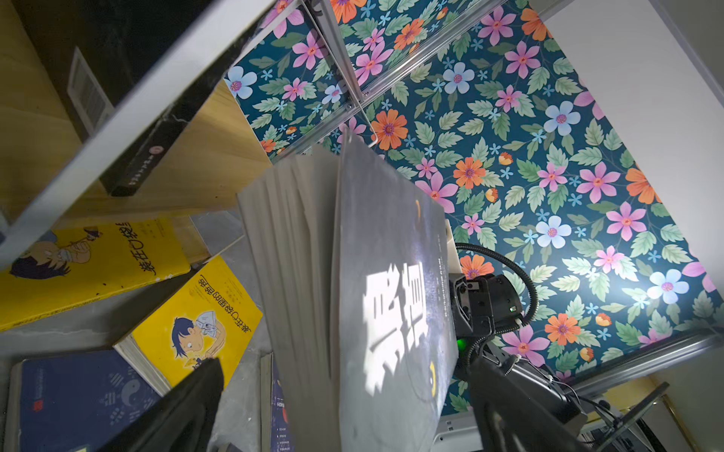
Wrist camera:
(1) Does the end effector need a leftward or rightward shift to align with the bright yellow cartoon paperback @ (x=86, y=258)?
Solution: Should be left.
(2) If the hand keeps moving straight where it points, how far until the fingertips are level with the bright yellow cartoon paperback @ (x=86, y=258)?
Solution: Looks like 15.7 cm.
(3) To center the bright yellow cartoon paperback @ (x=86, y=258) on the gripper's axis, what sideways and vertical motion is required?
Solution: It's 26.1 cm to the left and 5.1 cm down.
